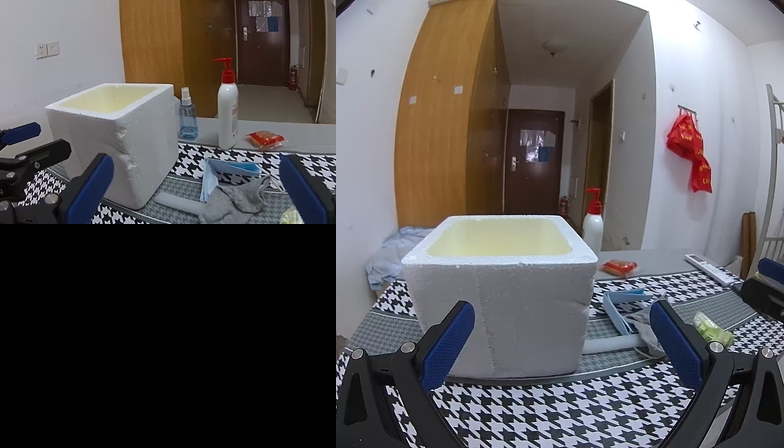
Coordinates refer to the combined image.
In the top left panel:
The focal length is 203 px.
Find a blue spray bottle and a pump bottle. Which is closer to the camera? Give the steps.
Blue spray bottle: pixel (187, 117), depth ≈ 48.4 cm
Pump bottle: pixel (227, 117), depth ≈ 41.5 cm
Compare the depths: 41.5 < 48.4
Closer to the camera: pump bottle
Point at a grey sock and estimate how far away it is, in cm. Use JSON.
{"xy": [235, 206], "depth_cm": 27.0}
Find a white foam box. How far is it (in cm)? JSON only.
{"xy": [116, 136], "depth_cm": 23.1}
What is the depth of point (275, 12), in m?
3.33
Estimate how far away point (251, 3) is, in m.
3.43
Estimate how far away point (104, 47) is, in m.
1.47
